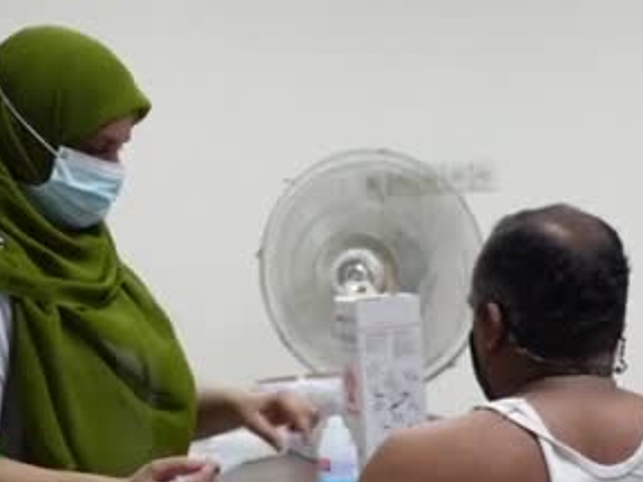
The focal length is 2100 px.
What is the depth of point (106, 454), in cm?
258.1
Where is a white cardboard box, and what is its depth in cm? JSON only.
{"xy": [380, 367], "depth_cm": 317.3}
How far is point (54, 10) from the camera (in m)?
4.75
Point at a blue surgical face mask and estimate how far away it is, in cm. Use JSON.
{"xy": [68, 177], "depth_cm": 261.0}
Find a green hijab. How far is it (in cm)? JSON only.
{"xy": [48, 268], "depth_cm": 258.5}
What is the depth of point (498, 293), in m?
2.55
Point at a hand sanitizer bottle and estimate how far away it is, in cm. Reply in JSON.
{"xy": [338, 463], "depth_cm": 323.8}
